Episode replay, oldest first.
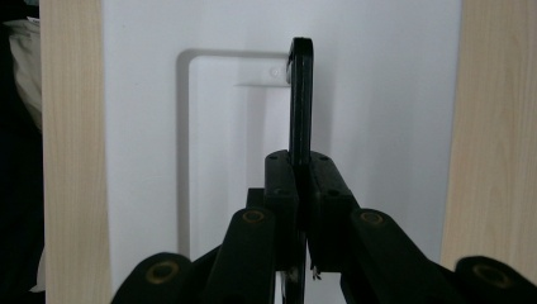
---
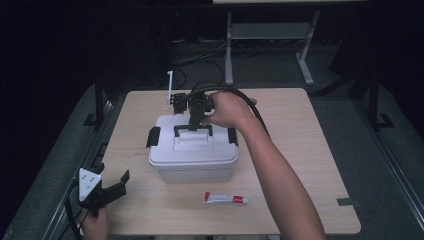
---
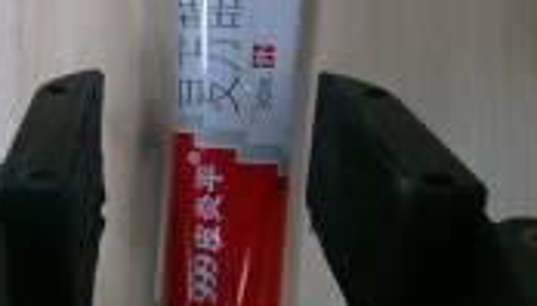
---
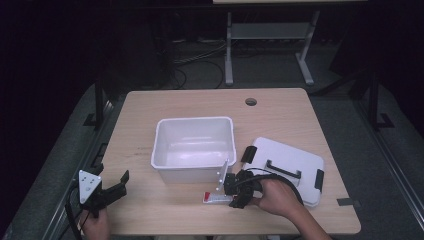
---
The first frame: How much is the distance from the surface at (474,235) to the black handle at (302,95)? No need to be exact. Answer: Just about 34 cm.
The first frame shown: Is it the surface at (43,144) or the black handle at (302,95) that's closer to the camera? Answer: The black handle at (302,95) is closer.
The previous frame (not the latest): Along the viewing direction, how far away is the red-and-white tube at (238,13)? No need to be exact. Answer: Maybe 11 cm.
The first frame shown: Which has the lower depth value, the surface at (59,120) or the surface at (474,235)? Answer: I'd say the surface at (59,120).
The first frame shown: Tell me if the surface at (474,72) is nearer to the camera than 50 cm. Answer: yes
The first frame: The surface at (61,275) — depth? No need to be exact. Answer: Looks like 29 cm.
